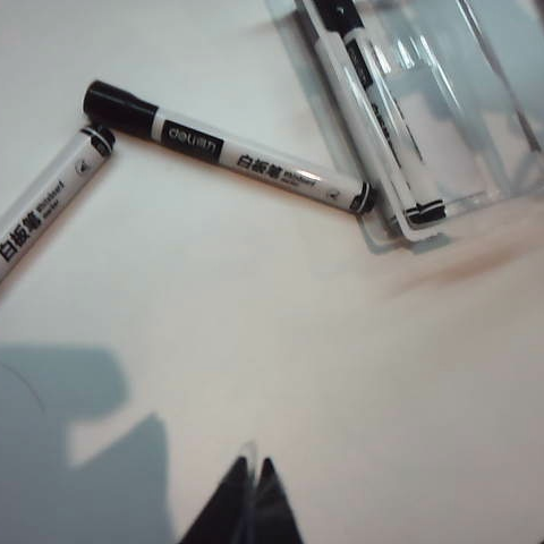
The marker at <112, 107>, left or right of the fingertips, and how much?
79 millimeters to the left.
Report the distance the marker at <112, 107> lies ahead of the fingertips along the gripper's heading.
Roughly 177 millimeters.
